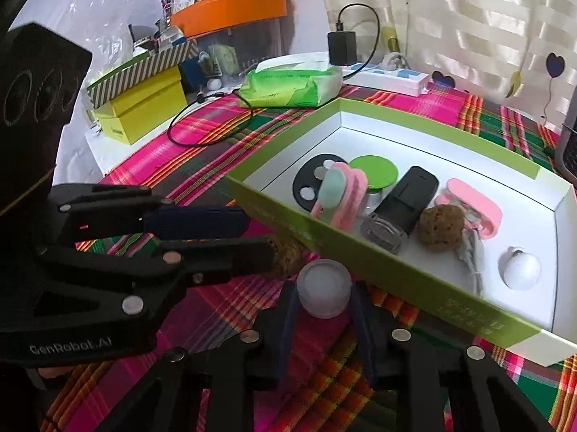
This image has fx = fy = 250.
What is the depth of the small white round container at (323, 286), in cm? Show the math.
Actual span ≈ 3.0 cm
Opposite edges: (319, 318), (327, 259)
Span in the image = √((327 - 319)² + (318 - 259)²) = 60 px
Depth = focal length · actual span / span in the image = 250 · 3.0 / 60 = 12.5 cm
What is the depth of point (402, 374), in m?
0.065
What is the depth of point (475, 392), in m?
0.047
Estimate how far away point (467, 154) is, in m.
0.184
